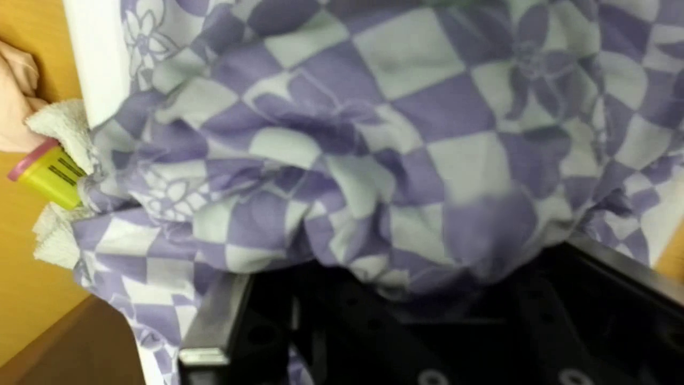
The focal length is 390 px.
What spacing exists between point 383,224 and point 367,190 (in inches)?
0.42

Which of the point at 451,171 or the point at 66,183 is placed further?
the point at 66,183

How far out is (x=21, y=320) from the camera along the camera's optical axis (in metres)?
0.54

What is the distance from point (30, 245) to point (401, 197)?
1.749 ft

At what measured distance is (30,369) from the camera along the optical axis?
31.9cm

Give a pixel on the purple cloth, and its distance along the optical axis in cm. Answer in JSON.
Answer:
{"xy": [417, 144], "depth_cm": 9.2}

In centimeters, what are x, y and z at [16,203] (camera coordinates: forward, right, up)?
(43.6, -36.1, -1.2)

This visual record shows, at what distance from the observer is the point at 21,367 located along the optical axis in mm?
352

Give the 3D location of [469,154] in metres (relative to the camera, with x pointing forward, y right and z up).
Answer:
(0.091, 0.030, 0.009)

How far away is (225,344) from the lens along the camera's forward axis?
0.08 m

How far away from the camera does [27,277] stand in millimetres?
492

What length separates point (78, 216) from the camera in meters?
0.35

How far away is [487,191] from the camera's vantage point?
9.2 centimetres

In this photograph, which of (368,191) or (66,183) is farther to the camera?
(66,183)

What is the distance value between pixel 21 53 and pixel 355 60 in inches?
15.34

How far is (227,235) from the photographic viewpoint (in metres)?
0.10

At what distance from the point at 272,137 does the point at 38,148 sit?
0.35 m
